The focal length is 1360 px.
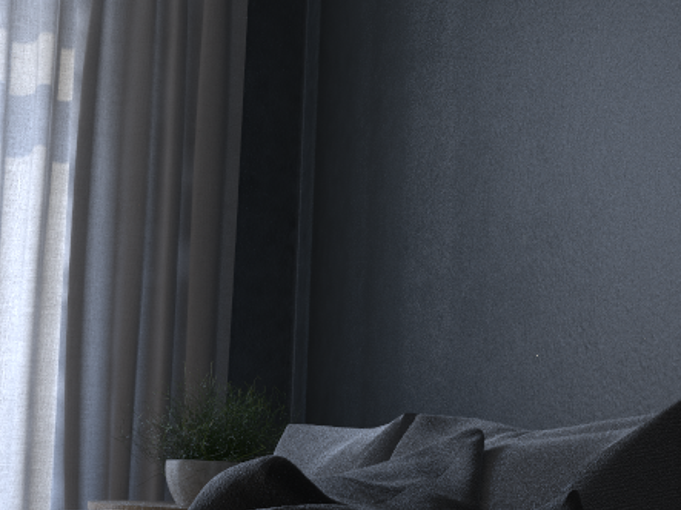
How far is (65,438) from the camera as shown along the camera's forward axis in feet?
12.8

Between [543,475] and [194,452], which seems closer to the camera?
[543,475]

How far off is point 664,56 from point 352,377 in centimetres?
177

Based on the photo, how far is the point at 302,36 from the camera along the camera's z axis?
4.49 meters

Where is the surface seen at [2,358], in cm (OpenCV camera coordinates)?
(-98, 30, 390)

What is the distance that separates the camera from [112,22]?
416 centimetres

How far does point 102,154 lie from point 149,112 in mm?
191

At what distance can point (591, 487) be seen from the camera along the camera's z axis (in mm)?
1248

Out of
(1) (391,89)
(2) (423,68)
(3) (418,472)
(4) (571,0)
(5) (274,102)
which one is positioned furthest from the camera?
(5) (274,102)

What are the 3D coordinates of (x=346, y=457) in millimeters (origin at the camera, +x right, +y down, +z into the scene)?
(10, 324, 2185)

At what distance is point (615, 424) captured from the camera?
1421 millimetres

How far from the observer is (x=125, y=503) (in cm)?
328

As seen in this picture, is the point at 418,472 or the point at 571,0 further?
the point at 571,0

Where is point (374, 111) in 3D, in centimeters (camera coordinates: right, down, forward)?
(9, -37, 356)

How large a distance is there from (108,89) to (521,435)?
8.76 feet

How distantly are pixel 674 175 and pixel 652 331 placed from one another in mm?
220

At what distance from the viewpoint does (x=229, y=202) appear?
13.7 ft

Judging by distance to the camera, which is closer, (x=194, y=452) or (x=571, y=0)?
(x=571, y=0)

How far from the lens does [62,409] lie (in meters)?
3.95

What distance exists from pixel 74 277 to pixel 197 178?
1.56ft

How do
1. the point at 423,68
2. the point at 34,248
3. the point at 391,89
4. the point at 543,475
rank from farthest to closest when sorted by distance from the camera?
the point at 34,248
the point at 391,89
the point at 423,68
the point at 543,475

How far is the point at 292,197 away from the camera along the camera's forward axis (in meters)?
4.40

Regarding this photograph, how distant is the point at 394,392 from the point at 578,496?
1953 mm
